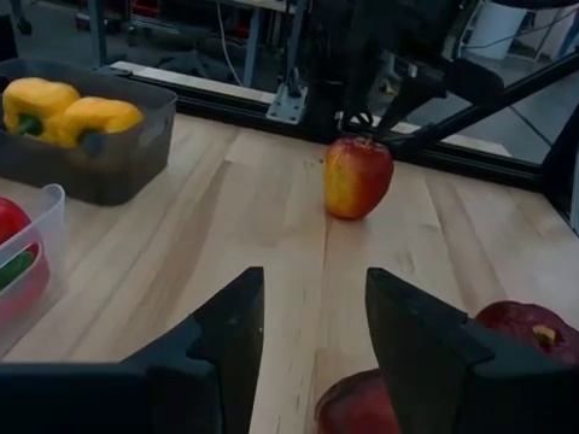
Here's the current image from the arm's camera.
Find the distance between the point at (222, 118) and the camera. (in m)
0.594 m
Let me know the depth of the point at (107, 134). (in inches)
13.4 in
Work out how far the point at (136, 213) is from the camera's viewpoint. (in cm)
37.8 cm
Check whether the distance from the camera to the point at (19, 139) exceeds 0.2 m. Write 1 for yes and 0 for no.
1
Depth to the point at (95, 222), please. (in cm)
35.7 cm
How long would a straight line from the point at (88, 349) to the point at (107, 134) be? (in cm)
18.3 cm
